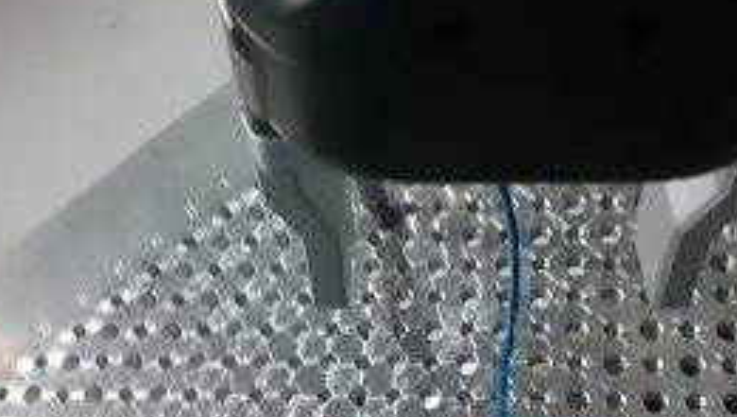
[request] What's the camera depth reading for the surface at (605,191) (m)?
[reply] The surface at (605,191) sits about 0.357 meters away.
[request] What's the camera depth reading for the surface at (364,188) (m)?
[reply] The surface at (364,188) sits about 0.359 meters away.
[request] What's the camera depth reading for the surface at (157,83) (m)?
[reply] The surface at (157,83) sits about 1.387 meters away.
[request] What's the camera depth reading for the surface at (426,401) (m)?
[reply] The surface at (426,401) sits about 0.331 meters away.
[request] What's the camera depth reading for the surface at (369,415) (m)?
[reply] The surface at (369,415) sits about 0.333 meters away.
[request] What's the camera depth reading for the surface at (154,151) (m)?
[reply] The surface at (154,151) sits about 0.422 meters away.
